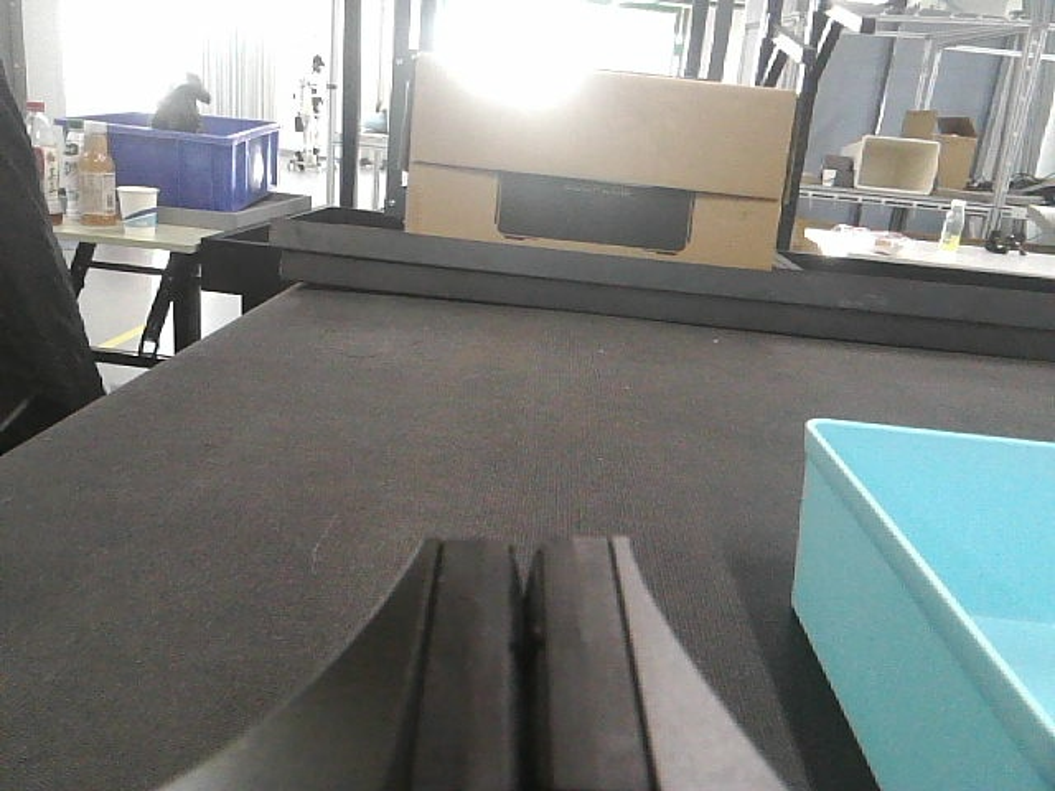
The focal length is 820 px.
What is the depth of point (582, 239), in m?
1.136
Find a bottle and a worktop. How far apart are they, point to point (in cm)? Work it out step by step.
Bottle: at (96, 173), depth ≈ 167.8 cm
Worktop: at (162, 236), depth ≈ 162.1 cm
Gap across the image ≈ 20.7 cm
Depth gap = 167.8 - 162.1 = 5.7 cm
Straight-line distance = √(gap across the image² + depth gap²) = √(20.7² + 5.7²) = 21.5 cm
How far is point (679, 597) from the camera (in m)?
0.429
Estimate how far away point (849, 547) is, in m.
0.345
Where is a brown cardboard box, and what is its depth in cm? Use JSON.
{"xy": [602, 157], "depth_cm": 108.8}
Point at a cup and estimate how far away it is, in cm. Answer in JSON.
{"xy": [137, 205], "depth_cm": 169.9}
